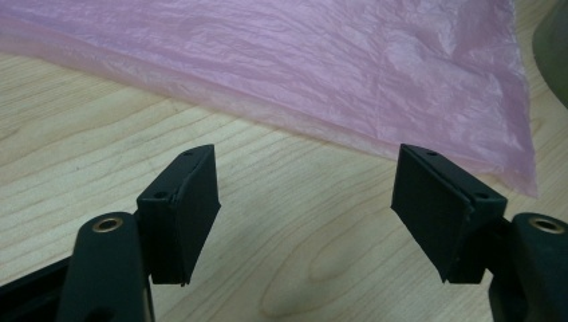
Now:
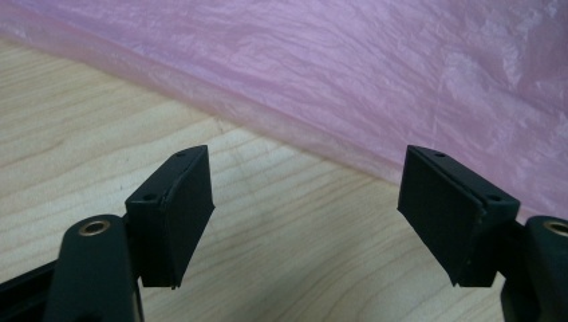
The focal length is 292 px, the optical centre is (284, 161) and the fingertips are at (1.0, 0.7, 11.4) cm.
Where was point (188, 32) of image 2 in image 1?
[142, 26]
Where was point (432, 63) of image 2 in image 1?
[374, 40]
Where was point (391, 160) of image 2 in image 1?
[338, 124]
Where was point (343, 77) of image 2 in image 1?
[291, 56]
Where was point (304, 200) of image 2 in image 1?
[256, 167]
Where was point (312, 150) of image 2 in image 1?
[263, 121]
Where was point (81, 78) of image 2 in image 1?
[37, 72]
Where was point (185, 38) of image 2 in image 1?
[140, 31]
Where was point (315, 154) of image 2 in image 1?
[266, 125]
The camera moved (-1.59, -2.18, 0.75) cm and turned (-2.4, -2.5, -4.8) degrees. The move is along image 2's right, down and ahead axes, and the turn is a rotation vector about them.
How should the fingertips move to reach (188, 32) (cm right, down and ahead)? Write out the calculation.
In image 1: (142, 26)
Lens distortion: small
Corrected for the turn = (142, 26) rotated by (2.4, 2.5, 4.8) degrees = (167, 3)
Disparity in y = 3 - 32 = -29 px
Pixels from centre = 3 - 161 = -158 px
Depth = (focal length · move down - pixels from centre · move ahead) / disparity = (292 · (-2.18) - (-158) · 0.75) / (-29) = (-636.56 - (-118.5)) / (-29) = -518.06 / (-29) = 17.9 cm
Right of the camera = (x - centre x) · depth / focal length = (188 - 284) · 17.9 / 292 = -5.9 cm
Down from the camera = (y - centre y) · depth / focal length = (32 - 161) · 17.9 / 292 = -7.9 cm
From the fingertips = (right, down, depth) - fingertips = (-5.9, -7.9, 17.9) - (1.0, 0.7, 11.4) = (-6.9, -8.6, 6.5) cm
Between the fingers? no
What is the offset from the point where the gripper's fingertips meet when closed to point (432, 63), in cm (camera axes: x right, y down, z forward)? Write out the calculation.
In image 1: (374, 40)
Lens distortion: small
Corrected for the turn = (374, 40) rotated by (2.4, 2.5, 4.8) degrees = (401, 32)
Disparity in x = 401 - 432 = -31 px
Pixels from centre = 401 - 284 = 117 px
Depth = (focal length · move right - pixels from centre · move ahead) / disparity = (292 · (-1.59) - 117 · 0.75) / (-31) = (-464.28 - 87.75) / (-31) = -552.03 / (-31) = 17.8 cm
Right of the camera = (x - centre x) · depth / focal length = (432 - 284) · 17.8 / 292 = 9.0 cm
Down from the camera = (y - centre y) · depth / focal length = (63 - 161) · 17.8 / 292 = -6.0 cm
From the fingertips = (right, down, depth) - fingertips = (9.0, -6.0, 17.8) - (1.0, 0.7, 11.4) = (8.0, -6.7, 6.4) cm
Between the fingers? no
